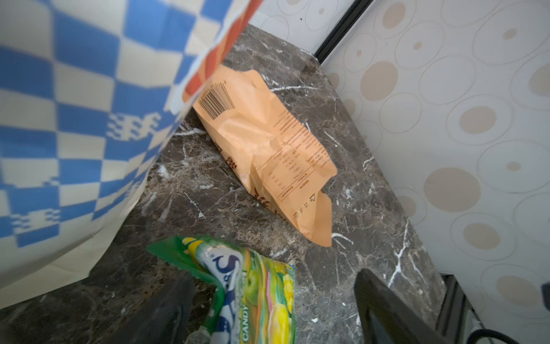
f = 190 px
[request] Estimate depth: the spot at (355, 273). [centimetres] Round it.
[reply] 29
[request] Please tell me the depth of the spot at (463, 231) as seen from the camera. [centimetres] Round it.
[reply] 47
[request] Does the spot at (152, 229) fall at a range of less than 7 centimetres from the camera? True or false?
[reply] false
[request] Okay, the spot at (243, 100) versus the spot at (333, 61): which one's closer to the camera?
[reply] spot at (243, 100)
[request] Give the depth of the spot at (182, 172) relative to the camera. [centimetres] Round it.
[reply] 21
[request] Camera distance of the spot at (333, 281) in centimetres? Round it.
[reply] 26
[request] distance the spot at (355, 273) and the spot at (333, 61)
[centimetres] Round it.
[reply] 65
